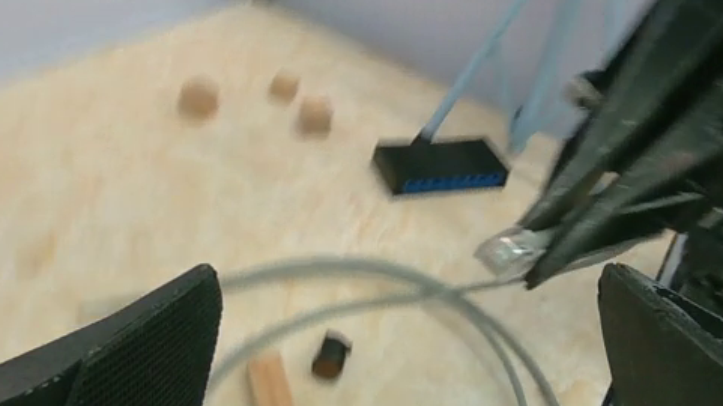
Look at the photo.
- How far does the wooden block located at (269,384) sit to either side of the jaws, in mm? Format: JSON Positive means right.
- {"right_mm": -102}
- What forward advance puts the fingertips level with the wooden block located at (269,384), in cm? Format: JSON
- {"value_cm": 11.8}
